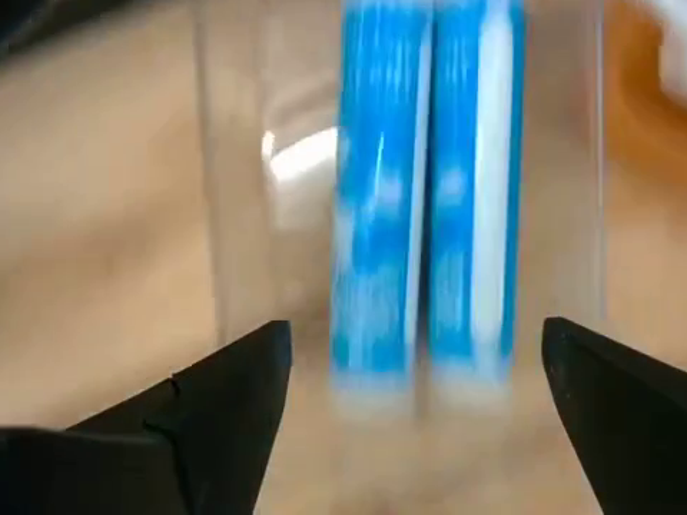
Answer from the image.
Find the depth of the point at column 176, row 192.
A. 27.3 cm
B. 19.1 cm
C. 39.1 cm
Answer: A
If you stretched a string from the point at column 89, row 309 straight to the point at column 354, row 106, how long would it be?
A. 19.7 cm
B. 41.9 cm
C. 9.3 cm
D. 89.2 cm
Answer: A
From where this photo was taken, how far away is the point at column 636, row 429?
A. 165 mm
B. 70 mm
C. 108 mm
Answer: B
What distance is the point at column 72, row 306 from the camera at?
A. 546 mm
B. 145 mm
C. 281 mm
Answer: C
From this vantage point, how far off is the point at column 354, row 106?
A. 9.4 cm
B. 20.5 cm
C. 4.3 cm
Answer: B
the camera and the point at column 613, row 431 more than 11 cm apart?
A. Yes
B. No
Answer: B
